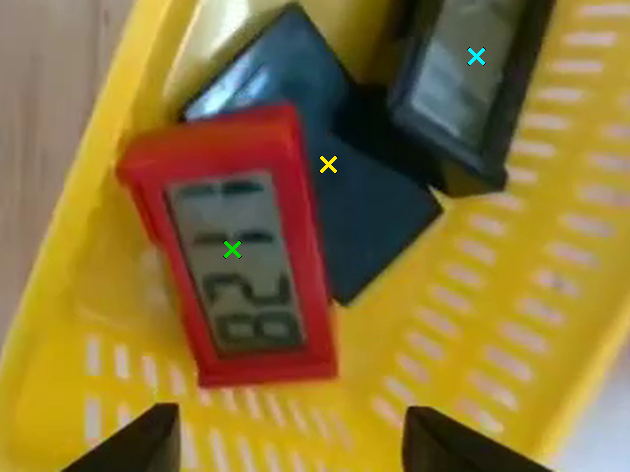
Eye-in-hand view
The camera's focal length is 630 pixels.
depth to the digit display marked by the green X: 131 mm
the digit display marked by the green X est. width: 21 mm
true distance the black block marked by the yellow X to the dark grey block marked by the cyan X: 38 mm
